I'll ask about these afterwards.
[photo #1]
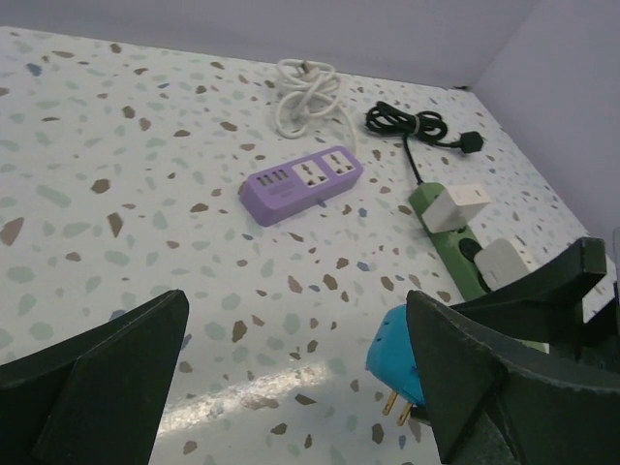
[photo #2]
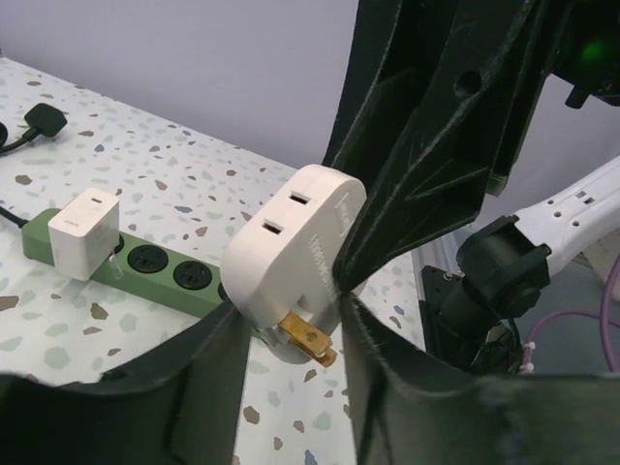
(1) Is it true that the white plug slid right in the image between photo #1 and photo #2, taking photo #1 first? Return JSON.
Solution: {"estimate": "no"}
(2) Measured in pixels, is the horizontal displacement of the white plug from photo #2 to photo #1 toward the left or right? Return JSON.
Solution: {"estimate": "right"}
